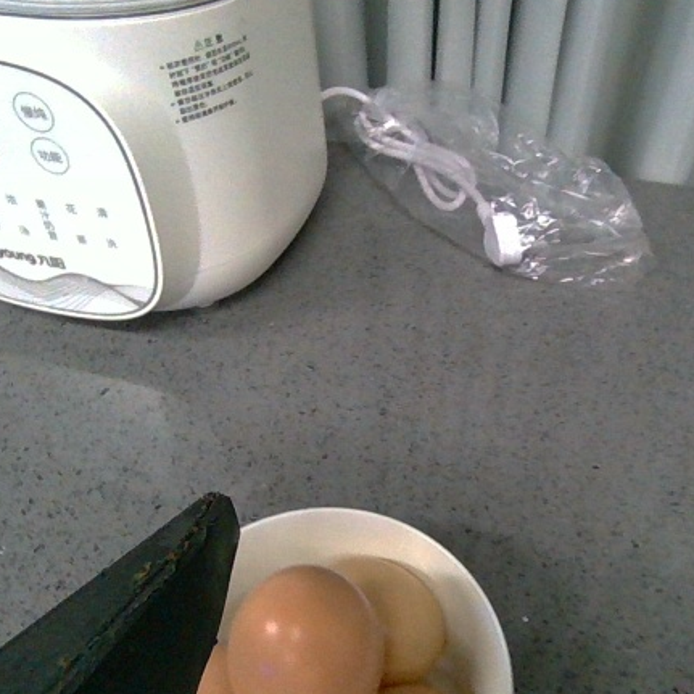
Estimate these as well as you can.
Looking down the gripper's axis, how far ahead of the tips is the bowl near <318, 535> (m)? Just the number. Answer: 0.095
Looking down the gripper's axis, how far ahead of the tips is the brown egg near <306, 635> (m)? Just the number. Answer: 0.032
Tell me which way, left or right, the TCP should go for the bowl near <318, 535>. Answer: left
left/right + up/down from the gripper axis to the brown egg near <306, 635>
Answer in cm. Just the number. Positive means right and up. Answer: -4.0, -7.2
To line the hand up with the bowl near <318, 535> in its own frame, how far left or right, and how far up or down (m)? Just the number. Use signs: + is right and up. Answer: -0.049, -0.098
